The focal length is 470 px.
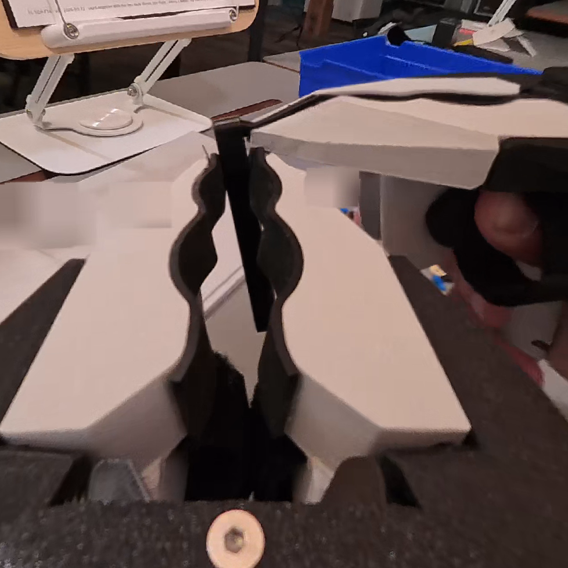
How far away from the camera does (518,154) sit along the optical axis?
12.0 cm

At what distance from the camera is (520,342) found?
20.4 cm

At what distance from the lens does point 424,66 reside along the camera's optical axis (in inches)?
24.43

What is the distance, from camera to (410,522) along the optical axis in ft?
0.189

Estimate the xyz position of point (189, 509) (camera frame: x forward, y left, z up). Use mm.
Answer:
(56, 11, -24)

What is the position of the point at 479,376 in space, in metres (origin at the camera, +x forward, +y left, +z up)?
(0.078, -0.029, -0.013)

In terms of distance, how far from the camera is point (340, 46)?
1.838 ft

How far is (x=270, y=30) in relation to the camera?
431.8 cm

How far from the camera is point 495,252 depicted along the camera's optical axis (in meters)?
0.153

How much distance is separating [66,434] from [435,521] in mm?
47

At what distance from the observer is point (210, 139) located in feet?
1.687

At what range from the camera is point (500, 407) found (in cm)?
7.4

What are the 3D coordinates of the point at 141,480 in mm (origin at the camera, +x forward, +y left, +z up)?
(61, 18, -23)
